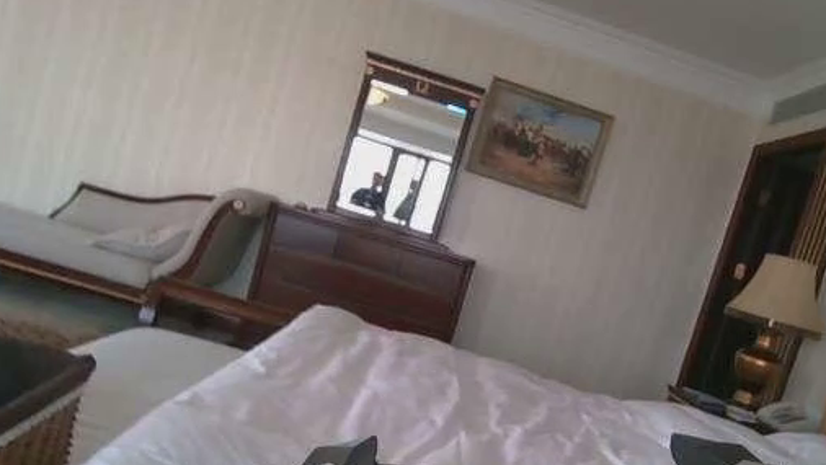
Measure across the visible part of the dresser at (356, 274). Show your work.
Actual size ≈ 112.8 cm
Edges: (260, 252), (462, 299)
Size in the image = √((462 - 260)² + (299 - 252)²) = 207 px
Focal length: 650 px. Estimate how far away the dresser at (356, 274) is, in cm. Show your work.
Distance from the camera = focal length × actual size / size in the image = 650 × 112.8 / 207 = 354.2 cm
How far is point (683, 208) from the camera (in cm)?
418.1
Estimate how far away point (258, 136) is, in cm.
386.0
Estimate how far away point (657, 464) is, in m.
1.45
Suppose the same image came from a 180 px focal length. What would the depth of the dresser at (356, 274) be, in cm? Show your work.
Distance from the camera = focal length × actual size / size in the image = 180 × 112.8 / 207 = 98.1 cm
